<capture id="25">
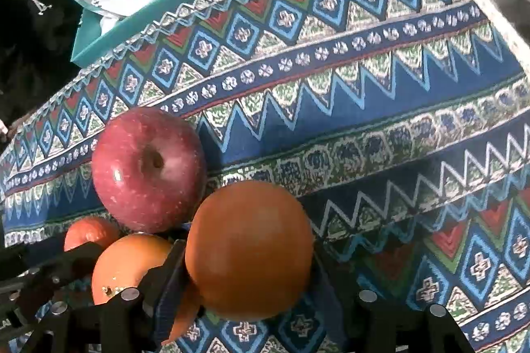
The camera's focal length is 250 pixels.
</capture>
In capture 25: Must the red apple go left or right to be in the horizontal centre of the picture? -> Right.
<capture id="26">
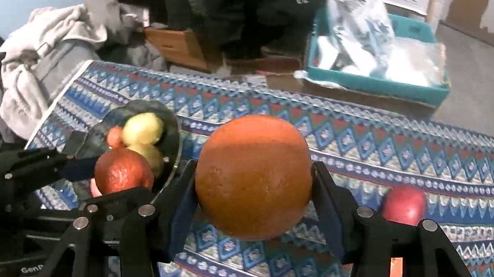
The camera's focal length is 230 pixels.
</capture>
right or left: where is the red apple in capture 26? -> Right.
